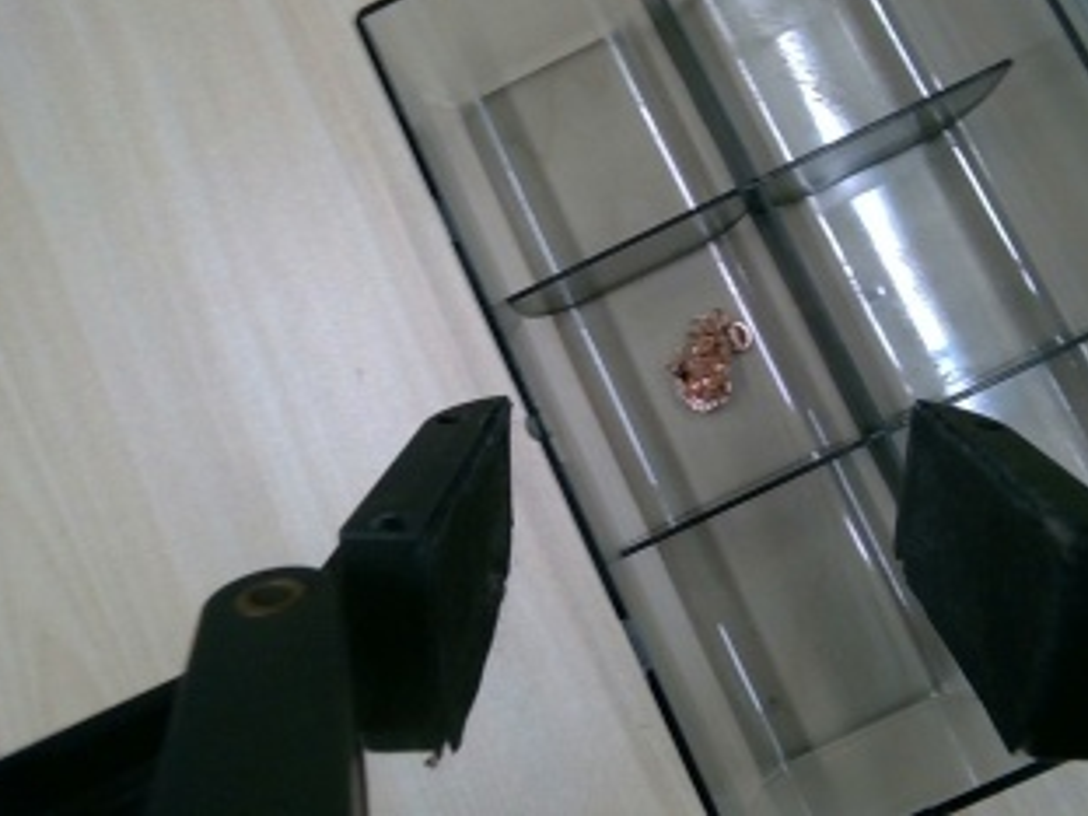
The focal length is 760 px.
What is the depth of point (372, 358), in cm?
19.4
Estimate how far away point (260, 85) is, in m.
0.203
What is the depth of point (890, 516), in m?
0.179
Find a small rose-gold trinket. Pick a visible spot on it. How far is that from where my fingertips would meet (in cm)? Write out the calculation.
Where the fingertips would meet: pixel (692, 439), depth ≈ 11.2 cm
Small rose-gold trinket: pixel (708, 358), depth ≈ 18.5 cm
Ahead = object depth − fingertip depth = 18.5 − 11.2 = 7.3 cm
Right of the fingertips ≈ 1.0 cm
Down from the fingertips ≈ -1.5 cm
Straight-line distance = √(ahead² + right² + down²) = √(7.3² + 1.0² + (-1.5)²) = 7.5 cm
